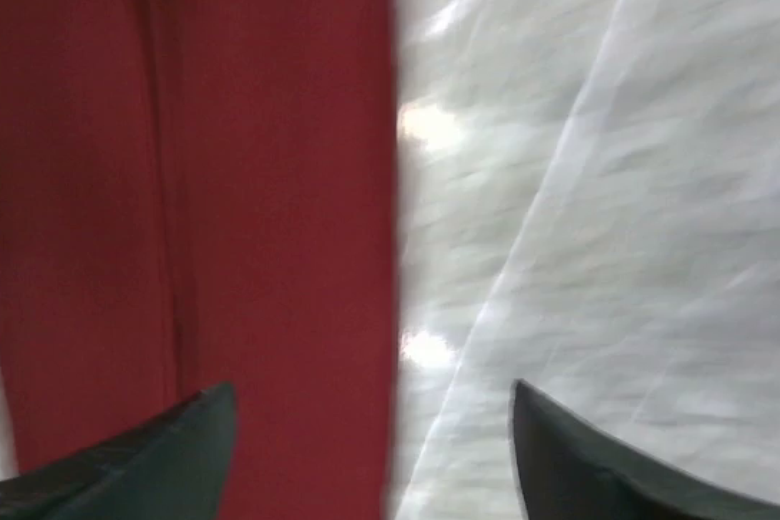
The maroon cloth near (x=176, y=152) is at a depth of 24.3 cm.
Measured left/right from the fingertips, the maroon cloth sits 8.9 cm to the left.
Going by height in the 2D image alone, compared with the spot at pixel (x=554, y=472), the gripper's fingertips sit higher.
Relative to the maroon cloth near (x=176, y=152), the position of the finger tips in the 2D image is lower.
